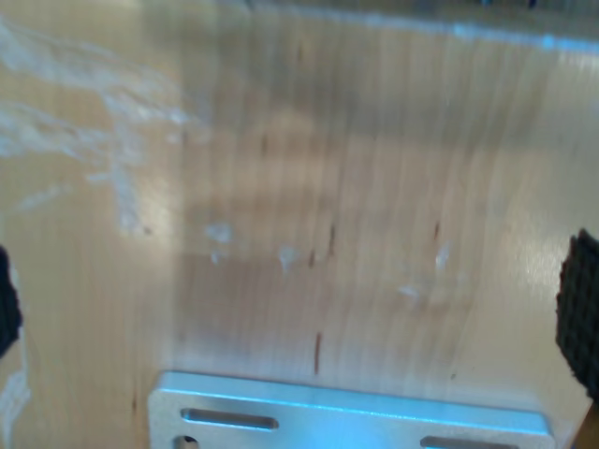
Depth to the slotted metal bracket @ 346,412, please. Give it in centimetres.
18.7 cm
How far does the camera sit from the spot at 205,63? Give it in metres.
0.141 m
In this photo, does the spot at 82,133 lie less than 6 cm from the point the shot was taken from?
No
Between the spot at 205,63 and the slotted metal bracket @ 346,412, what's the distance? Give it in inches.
4.6 in
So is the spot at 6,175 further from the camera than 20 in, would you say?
No
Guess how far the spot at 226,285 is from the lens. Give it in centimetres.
17.3 cm
